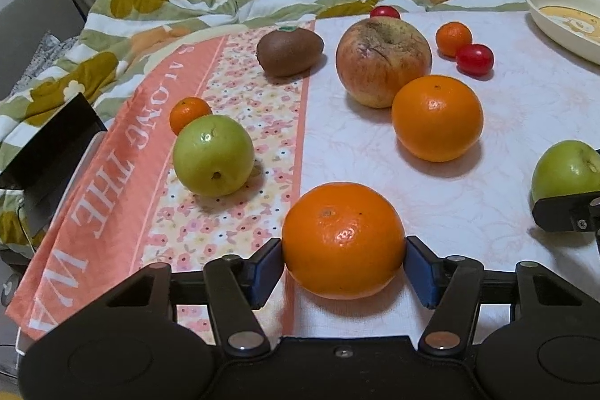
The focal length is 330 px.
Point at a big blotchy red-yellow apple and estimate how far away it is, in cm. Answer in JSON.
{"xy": [383, 61], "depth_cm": 21.3}
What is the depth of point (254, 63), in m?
0.328
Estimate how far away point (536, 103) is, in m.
0.244
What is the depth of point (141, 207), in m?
0.215
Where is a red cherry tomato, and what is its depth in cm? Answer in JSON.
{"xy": [475, 60], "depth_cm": 26.2}
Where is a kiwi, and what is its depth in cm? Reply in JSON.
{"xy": [290, 52], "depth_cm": 27.9}
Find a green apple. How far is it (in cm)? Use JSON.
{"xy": [571, 170], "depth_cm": 14.5}
